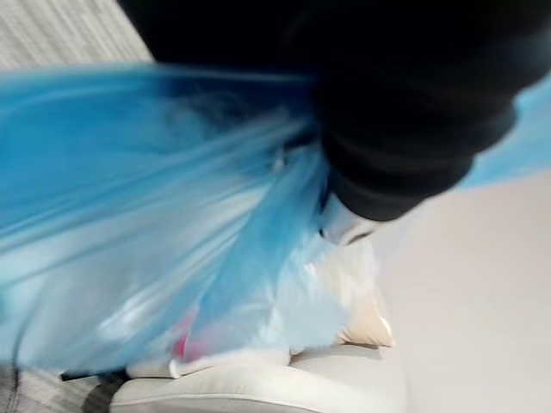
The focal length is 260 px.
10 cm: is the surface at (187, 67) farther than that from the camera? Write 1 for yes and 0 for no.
0
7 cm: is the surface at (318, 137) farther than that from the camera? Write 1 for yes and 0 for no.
1
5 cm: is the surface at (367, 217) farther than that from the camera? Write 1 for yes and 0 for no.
1
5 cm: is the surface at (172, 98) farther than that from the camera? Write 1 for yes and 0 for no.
1
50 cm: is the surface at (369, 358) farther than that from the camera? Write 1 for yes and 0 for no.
1
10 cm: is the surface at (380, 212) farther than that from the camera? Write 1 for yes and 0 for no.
0
